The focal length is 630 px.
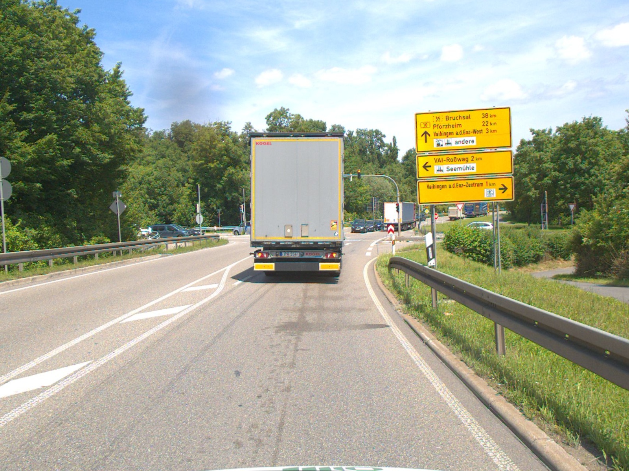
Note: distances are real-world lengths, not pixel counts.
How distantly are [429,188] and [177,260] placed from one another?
40.9ft

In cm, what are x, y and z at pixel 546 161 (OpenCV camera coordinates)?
(2884, -883, 7956)

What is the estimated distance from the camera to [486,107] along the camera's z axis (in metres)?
20.6

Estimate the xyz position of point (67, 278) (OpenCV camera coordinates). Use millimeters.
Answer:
(-7204, 1190, 18368)

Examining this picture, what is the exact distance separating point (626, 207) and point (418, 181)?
39.9 ft

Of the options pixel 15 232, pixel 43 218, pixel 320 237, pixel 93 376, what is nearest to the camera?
pixel 93 376

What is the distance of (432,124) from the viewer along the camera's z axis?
2049 centimetres

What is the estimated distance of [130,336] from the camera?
900 centimetres

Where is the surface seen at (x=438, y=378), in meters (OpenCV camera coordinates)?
(1.29, 1.41, 6.61)

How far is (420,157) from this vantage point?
20.6 metres

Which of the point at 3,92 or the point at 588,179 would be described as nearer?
the point at 3,92

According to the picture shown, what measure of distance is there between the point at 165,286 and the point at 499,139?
1128cm

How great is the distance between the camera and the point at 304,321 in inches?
405

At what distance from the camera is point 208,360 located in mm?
7402

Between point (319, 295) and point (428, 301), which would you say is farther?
point (319, 295)

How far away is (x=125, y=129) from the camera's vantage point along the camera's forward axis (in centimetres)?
2762

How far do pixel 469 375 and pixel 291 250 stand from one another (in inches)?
566

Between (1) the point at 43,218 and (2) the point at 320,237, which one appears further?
(1) the point at 43,218

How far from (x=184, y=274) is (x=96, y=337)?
463 inches

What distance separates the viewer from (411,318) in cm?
1043

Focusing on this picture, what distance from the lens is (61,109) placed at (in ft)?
79.4

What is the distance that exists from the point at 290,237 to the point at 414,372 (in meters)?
10.4

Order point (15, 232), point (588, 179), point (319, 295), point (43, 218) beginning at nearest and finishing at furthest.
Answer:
point (319, 295), point (15, 232), point (43, 218), point (588, 179)
